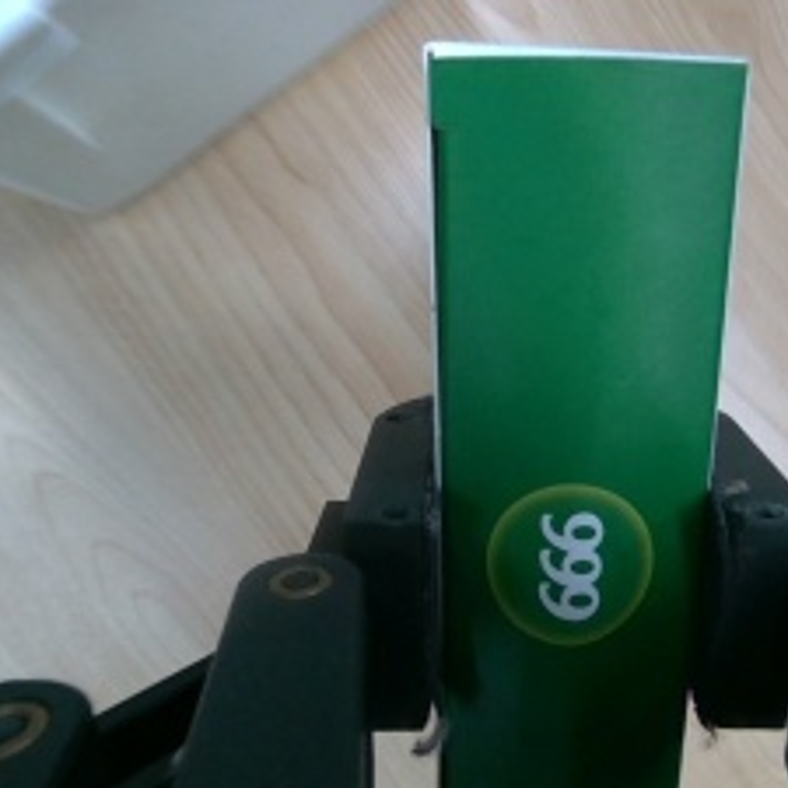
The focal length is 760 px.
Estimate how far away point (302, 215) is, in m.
0.25
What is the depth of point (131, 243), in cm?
24.8
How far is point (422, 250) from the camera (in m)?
0.26
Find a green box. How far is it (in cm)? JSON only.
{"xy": [586, 138], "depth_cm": 7.3}
